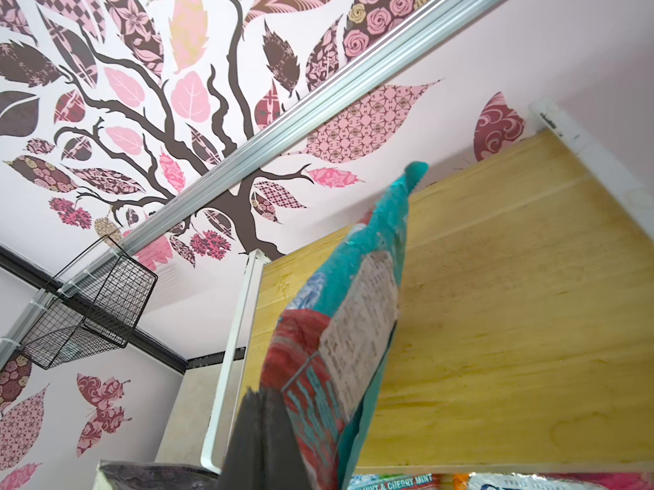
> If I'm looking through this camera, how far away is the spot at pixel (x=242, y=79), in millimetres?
~375 millimetres
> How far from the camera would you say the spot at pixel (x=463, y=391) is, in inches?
~8 inches
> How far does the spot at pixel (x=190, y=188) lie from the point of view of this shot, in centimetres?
~47 centimetres
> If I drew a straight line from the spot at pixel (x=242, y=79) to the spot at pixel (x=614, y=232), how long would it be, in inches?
~14 inches
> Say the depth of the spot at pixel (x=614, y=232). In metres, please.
~0.21 metres
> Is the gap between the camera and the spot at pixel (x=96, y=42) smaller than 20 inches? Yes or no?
Yes
